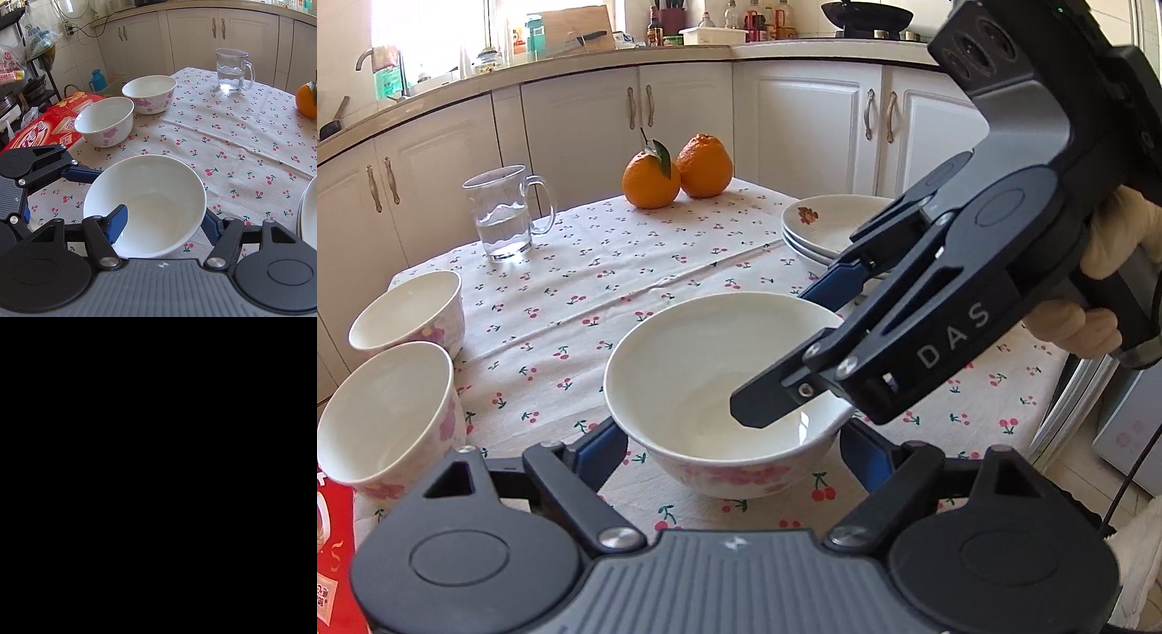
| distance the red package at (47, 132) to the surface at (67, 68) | 132 centimetres |
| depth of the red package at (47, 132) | 46 centimetres |
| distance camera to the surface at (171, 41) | 112 centimetres |
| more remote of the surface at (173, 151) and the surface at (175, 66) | the surface at (175, 66) |
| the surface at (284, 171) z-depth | 22 centimetres |
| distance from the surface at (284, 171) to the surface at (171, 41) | 126 centimetres |
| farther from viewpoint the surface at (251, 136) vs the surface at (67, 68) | the surface at (67, 68) |
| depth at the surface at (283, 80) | 84 centimetres |
